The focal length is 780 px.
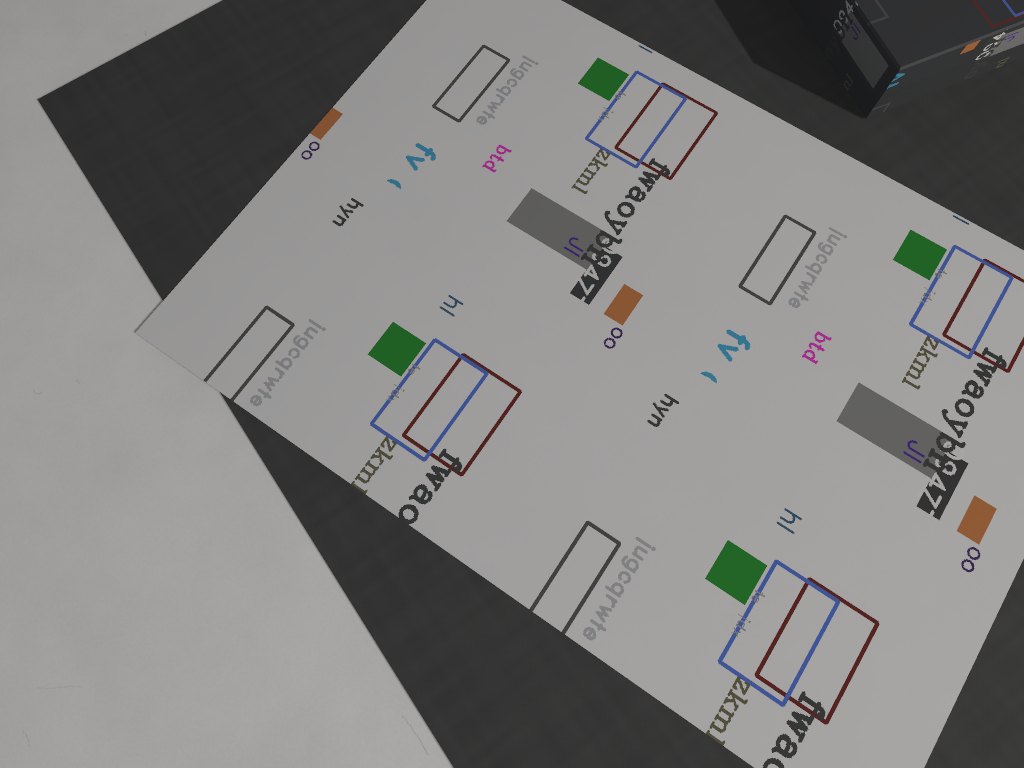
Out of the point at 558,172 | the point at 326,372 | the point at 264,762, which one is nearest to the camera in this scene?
the point at 264,762

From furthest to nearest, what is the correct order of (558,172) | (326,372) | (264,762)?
1. (558,172)
2. (326,372)
3. (264,762)

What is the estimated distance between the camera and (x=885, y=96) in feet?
0.967

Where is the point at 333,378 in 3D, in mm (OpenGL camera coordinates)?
(-63, 2, -276)

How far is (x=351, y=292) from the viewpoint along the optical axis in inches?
11.25

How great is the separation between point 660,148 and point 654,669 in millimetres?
191

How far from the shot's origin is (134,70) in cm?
31.5

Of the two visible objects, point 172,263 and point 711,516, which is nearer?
point 711,516

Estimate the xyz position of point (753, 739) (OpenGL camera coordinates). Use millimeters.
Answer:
(75, -110, -241)

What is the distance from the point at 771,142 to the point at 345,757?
0.267 meters

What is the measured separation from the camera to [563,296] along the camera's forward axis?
0.285 meters

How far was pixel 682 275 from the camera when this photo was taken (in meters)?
0.287

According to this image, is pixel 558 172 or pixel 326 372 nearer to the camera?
pixel 326 372

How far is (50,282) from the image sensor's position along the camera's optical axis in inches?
11.34

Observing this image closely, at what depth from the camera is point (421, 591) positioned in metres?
0.255

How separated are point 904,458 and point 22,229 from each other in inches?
13.05

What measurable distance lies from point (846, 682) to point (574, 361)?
0.136 metres

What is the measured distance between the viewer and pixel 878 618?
251 mm

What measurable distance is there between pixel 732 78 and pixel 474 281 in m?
0.136

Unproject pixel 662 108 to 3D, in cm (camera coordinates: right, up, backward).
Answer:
(6.0, 10.9, -30.9)

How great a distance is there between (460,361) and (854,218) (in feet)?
0.519

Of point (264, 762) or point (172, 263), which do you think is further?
point (172, 263)

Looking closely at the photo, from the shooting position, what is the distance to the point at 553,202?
29.6cm
